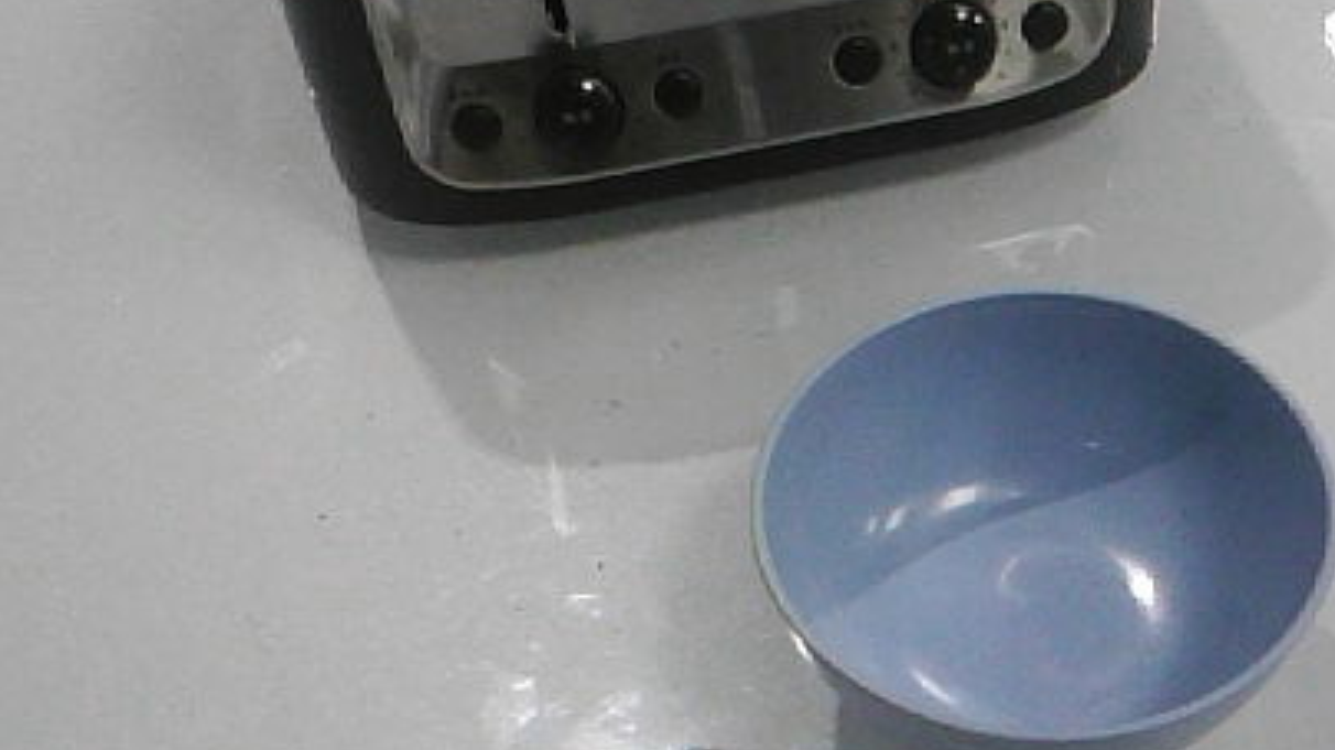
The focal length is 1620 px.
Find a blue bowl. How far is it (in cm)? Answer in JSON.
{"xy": [1045, 517], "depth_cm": 43.1}
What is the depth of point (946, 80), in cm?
49.8
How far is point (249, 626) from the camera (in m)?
0.427
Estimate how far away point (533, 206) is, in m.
0.500
